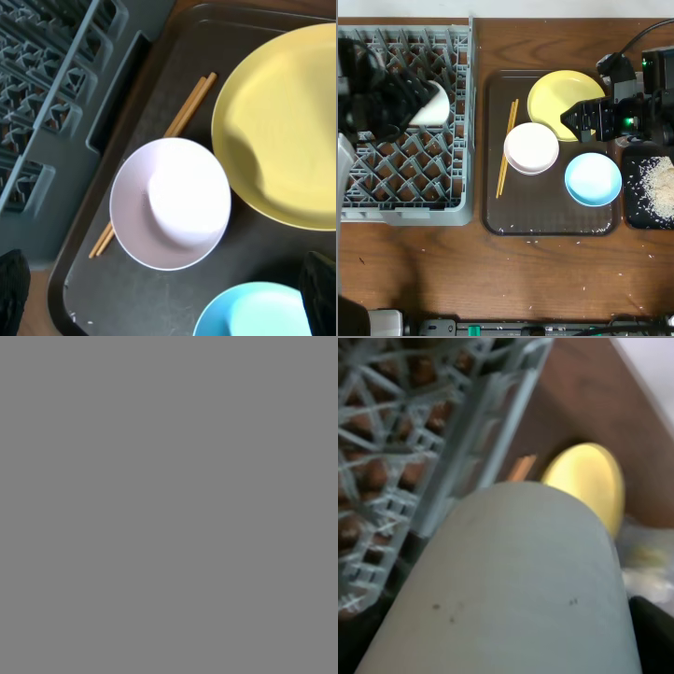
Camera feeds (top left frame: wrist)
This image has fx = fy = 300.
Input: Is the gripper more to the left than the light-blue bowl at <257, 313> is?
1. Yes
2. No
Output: 1
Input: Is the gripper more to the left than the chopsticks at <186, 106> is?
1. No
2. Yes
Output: 2
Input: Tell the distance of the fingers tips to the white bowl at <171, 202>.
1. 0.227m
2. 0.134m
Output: 1
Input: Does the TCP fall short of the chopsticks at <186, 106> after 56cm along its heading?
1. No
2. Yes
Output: 1
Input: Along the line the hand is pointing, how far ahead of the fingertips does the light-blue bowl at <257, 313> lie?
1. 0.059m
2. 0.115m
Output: 2
